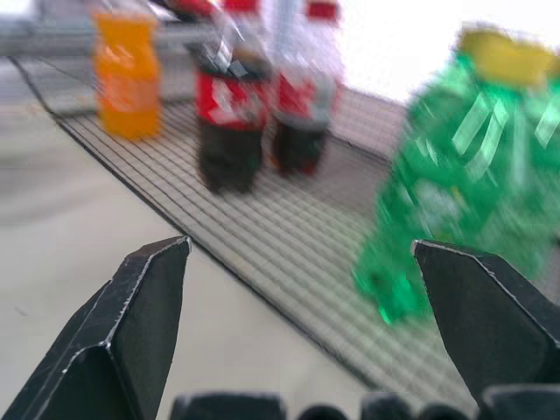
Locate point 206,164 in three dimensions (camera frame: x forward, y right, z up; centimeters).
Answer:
(29.4, -6.0, 4.0)

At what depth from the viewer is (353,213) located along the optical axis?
33.6 centimetres

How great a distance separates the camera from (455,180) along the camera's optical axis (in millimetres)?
163

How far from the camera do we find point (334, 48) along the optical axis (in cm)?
30.9

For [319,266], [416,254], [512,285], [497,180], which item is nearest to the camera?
[512,285]

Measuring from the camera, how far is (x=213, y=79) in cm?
26.0

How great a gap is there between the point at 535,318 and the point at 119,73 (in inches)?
14.49

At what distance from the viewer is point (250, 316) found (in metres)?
0.215

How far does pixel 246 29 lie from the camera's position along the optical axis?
0.258 metres

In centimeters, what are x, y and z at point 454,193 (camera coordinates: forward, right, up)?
(16.5, 8.5, 0.8)

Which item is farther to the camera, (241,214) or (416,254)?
(241,214)

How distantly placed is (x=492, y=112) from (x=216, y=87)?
0.606 feet

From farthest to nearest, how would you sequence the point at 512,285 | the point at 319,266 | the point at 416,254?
the point at 319,266, the point at 416,254, the point at 512,285

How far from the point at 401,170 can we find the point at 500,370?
0.406 ft

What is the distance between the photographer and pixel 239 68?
0.262 m

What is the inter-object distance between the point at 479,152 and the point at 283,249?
157mm

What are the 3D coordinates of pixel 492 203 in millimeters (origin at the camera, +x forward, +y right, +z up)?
(163, 102, 3)

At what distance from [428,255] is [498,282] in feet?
0.089

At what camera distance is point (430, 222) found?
17.8 centimetres

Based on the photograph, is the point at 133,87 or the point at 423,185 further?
the point at 133,87

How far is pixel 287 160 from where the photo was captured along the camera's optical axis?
350 millimetres

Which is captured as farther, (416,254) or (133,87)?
(133,87)

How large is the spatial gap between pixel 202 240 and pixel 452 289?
20.8cm
